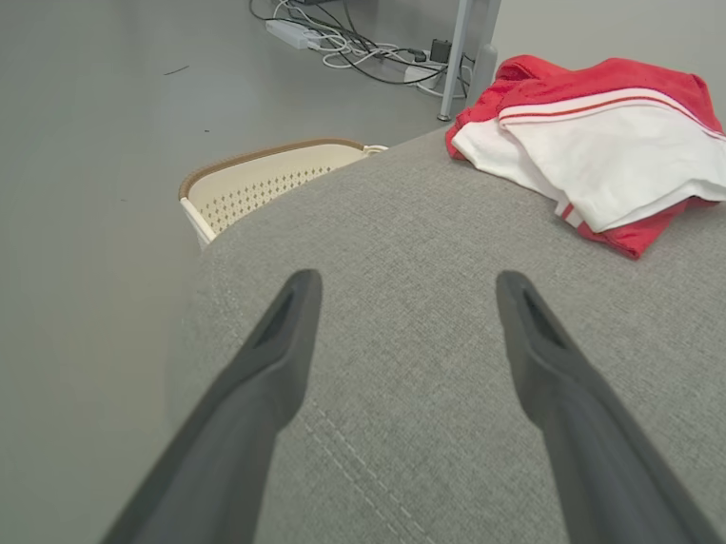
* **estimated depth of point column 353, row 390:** 21 centimeters
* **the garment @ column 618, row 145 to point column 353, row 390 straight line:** 22 centimeters
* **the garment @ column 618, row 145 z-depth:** 27 centimeters
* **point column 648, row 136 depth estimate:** 27 centimeters
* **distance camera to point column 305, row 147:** 80 centimeters
